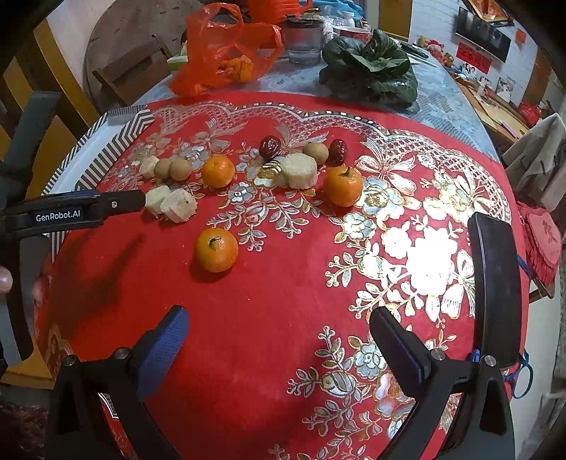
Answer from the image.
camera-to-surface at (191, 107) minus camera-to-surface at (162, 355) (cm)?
21.9 cm
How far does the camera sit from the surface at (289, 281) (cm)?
16.2 cm
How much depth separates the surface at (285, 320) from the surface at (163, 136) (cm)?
12.1 cm
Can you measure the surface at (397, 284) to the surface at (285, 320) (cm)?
9.1 cm
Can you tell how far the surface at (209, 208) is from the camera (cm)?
19.9 cm
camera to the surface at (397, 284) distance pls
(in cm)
15.0 cm
